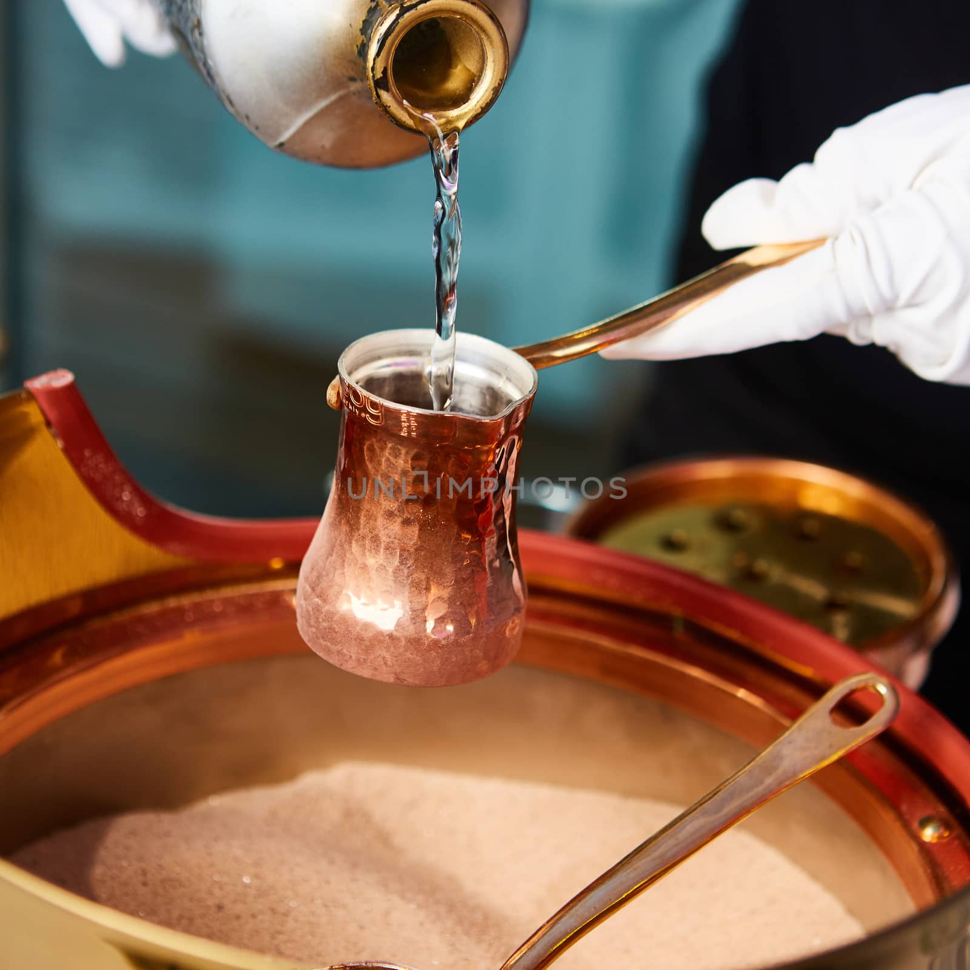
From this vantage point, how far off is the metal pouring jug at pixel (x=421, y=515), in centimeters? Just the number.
44.1

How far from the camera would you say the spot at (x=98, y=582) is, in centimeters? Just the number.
51.6

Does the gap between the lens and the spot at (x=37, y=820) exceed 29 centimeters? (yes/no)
Yes

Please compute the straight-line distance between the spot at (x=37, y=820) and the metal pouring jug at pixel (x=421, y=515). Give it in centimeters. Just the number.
15.6

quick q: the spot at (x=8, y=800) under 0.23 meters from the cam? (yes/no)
No

